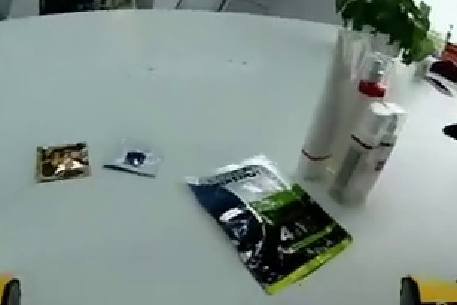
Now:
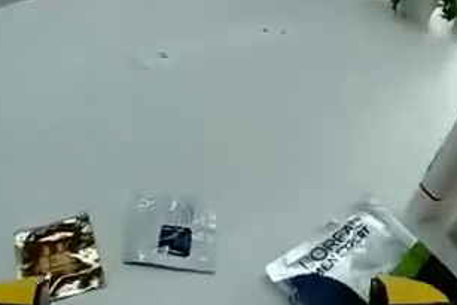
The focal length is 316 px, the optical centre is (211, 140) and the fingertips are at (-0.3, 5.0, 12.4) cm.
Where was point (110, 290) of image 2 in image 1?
[92, 178]
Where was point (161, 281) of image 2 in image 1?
[122, 177]
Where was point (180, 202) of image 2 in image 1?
[144, 143]
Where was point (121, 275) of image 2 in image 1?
[100, 171]
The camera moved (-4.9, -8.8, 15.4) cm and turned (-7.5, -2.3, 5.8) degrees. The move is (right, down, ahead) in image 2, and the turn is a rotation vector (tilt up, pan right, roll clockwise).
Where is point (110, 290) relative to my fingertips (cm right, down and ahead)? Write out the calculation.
Same point in image 1: (92, 178)
Lens distortion: too large to triangulate
Depth by eye ~ 18.1 cm
Right of the camera ~ -6.5 cm
Down from the camera ~ 9.8 cm
From the fingertips = (right, down, depth) - fingertips = (-6.5, 9.8, 18.1) - (-0.3, 5.0, 12.4) = (-6.2, 4.8, 5.7) cm
If I closed now, would that point be between the fingertips? no
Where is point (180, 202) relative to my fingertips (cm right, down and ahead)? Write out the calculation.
Same point in image 1: (144, 143)
Lens distortion: small
With the camera's turn undone = (144, 143) rotated by (7.5, 2.3, -5.8) degrees = (155, 108)
Disparity in y = 108 - 202 = -94 px
Pixels from centre = 108 - 140 = -32 px
Depth = (focal length * move down - pixels from centre * move ahead) / disparity = (316 * (-8.8) - (-32) * 15.4) / (-94) = (-2780.8 - (-492.8)) / (-94) = -2288 / (-94) = 24.3 cm
Right of the camera ~ -2.5 cm
Down from the camera ~ 4.9 cm
From the fingertips = (right, down, depth) - fingertips = (-2.5, 4.9, 24.3) - (-0.3, 5.0, 12.4) = (-2.2, -0.1, 11.9) cm
If I closed now, would that point be between the fingertips? no
